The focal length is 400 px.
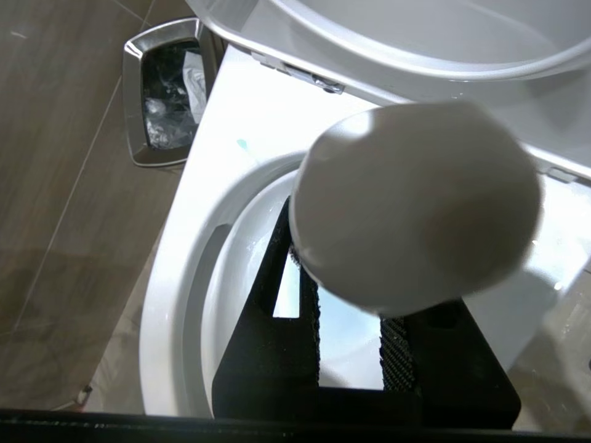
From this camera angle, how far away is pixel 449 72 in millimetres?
233

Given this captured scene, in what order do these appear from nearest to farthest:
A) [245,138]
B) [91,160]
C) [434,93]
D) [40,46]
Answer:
1. [434,93]
2. [245,138]
3. [40,46]
4. [91,160]

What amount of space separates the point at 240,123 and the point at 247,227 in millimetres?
141

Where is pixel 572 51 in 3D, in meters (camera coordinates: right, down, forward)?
(0.123, -0.075, 0.170)

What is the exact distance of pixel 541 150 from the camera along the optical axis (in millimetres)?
278

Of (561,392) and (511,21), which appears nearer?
(511,21)

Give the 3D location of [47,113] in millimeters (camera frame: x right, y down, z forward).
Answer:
(-378, -165, 612)

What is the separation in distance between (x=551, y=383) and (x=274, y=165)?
628 millimetres

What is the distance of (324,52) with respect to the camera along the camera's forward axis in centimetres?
31.1

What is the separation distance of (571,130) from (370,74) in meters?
0.144

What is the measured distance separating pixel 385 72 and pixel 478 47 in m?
0.069

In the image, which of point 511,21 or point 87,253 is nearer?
point 511,21

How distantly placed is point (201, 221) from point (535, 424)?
2.241 feet

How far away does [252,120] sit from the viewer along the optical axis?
0.421 m

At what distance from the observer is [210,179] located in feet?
1.446

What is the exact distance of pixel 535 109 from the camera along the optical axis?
0.772ft

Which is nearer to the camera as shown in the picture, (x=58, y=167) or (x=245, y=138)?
(x=245, y=138)

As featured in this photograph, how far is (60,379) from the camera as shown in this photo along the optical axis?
0.923 meters

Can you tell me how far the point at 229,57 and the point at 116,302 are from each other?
0.730 metres

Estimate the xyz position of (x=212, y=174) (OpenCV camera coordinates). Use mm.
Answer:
(-91, -52, 440)

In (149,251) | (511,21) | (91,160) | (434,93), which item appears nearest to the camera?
(511,21)

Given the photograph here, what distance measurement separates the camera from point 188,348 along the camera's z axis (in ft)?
1.598

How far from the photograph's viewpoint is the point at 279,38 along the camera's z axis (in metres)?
0.331
